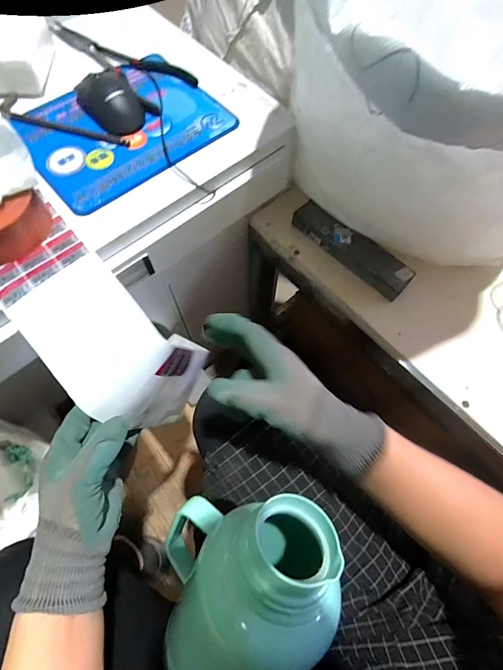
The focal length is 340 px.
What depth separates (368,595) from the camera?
33.9cm

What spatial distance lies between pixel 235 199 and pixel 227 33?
1.516 feet

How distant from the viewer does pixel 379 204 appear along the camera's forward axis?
386mm

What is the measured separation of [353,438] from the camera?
0.961ft

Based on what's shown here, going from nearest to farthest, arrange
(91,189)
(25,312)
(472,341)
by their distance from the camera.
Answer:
(25,312) → (91,189) → (472,341)

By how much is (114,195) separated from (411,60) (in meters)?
0.335

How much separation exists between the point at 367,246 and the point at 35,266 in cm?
42.4

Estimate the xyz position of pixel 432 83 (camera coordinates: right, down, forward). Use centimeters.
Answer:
(11.4, -15.8, 21.5)

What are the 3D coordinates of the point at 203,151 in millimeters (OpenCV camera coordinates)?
(-64, -243, 454)

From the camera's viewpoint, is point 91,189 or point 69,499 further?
point 91,189

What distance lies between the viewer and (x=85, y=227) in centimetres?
39.5

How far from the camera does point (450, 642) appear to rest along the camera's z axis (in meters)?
0.316

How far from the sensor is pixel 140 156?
44.0cm

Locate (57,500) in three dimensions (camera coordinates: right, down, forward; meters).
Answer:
(-0.158, 0.136, 0.275)

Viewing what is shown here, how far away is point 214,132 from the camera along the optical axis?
463 mm

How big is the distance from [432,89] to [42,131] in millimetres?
468

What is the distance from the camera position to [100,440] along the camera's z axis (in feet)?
0.974

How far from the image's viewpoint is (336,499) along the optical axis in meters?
0.369

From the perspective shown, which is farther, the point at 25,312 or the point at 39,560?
the point at 25,312

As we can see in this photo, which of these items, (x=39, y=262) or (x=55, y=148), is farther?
(x=55, y=148)

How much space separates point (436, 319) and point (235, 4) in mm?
705

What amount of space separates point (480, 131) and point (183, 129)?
36.3 cm

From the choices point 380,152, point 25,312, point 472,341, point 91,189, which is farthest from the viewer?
point 472,341
